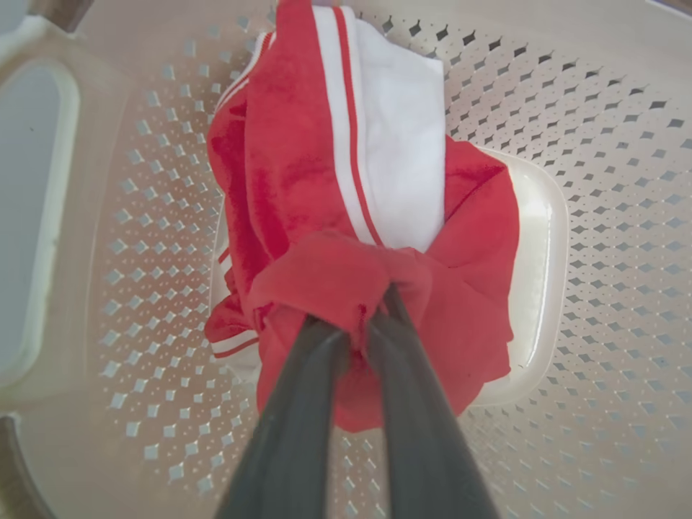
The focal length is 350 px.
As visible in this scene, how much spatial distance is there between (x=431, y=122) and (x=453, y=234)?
65mm

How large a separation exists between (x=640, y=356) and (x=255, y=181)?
0.244 m

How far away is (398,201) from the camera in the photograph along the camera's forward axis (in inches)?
7.99

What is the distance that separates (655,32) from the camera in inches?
5.20

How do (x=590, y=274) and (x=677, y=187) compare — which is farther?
(x=590, y=274)

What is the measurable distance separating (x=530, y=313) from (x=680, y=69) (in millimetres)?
184

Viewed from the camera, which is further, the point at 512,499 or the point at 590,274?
the point at 590,274

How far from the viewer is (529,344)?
0.273m

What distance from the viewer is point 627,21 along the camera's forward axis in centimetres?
13.2

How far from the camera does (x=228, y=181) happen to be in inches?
7.93

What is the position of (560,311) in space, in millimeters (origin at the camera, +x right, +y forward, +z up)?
(164, 263, -40)

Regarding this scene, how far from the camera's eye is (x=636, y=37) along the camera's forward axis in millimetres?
136

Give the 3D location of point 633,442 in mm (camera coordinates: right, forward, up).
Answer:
(160, 185, -102)

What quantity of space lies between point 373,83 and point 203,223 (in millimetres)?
130

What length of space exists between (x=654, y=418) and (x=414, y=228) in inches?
6.63

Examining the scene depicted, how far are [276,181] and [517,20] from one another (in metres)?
0.132

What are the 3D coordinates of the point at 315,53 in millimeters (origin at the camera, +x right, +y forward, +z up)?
(-14, 163, 96)

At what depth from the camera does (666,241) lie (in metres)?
0.193

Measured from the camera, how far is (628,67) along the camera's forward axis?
0.151 meters

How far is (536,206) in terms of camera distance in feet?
0.882

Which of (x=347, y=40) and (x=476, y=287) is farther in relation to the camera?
(x=476, y=287)
